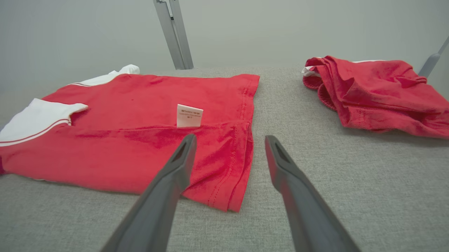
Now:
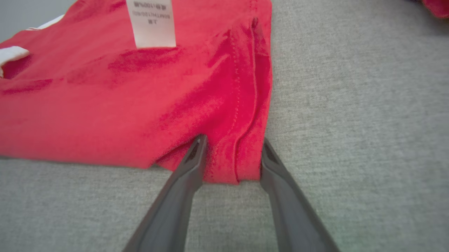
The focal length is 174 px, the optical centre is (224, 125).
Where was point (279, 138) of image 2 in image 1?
[250, 188]
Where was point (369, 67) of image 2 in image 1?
[303, 151]
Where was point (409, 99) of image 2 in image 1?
[322, 171]
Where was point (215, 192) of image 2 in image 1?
[212, 217]
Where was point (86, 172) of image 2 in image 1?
[128, 200]
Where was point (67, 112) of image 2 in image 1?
[116, 158]
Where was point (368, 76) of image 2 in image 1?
[301, 156]
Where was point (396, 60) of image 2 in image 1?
[318, 148]
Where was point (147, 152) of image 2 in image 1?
hidden
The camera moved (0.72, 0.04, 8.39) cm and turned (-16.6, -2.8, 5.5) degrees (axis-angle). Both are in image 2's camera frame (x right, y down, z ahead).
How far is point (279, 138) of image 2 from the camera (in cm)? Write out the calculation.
Same point in image 1: (250, 188)
Lens distortion: small
Without the rotation = (250, 188) rotated by (16.6, 2.8, -5.5) degrees = (260, 132)
Shift in x = 260 − 279 = -19 px
Pixels from centre = 260 − 224 = 36 px
Depth = (focal length × move right − pixels from centre × move ahead) / shift = (174 × 0.72 − 36 × 8.39) / (-19) = (125.28 − 302.04) / (-19) = -176.76 / (-19) = 9.3 cm
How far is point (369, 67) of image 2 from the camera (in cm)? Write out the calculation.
Same point in image 1: (303, 151)
Lens distortion: small
Without the rotation = (303, 151) rotated by (16.6, 2.8, -5.5) degrees = (314, 92)
Shift in x = 314 − 369 = -55 px
Pixels from centre = 314 − 224 = 90 px
Depth = (focal length × move right − pixels from centre × move ahead) / shift = (174 × 0.72 − 90 × 8.39) / (-55) = (125.28 − 755.1) / (-55) = -629.82 / (-55) = 11.5 cm
